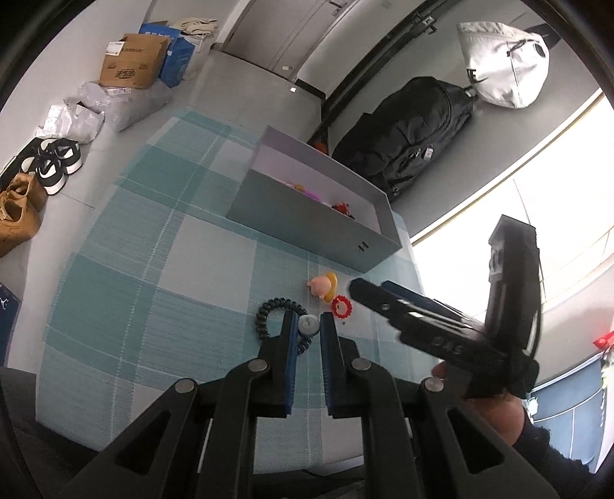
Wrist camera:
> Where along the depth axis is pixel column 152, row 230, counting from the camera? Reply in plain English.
It's 16 cm away.
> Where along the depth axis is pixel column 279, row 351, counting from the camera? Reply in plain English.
Its depth is about 9 cm.
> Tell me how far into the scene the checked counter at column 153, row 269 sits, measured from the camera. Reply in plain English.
Depth: 15 cm.
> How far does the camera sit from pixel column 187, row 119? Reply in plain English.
24 cm.
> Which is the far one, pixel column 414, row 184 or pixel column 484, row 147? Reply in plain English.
Pixel column 414, row 184 sits farther back.
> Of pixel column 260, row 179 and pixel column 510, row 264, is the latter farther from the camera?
no
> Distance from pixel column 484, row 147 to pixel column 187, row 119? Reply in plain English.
Close to 57 cm.
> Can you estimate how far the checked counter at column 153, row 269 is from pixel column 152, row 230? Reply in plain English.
About 3 cm.
